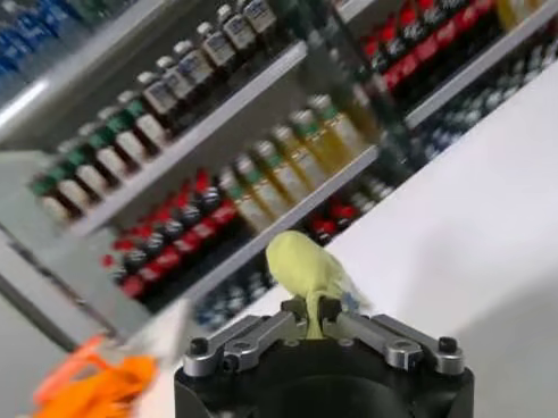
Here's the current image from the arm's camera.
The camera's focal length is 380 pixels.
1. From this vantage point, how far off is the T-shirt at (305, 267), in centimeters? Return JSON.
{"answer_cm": 24.6}
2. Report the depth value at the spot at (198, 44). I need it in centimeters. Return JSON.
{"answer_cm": 103.6}
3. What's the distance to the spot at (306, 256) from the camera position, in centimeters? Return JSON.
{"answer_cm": 25.0}
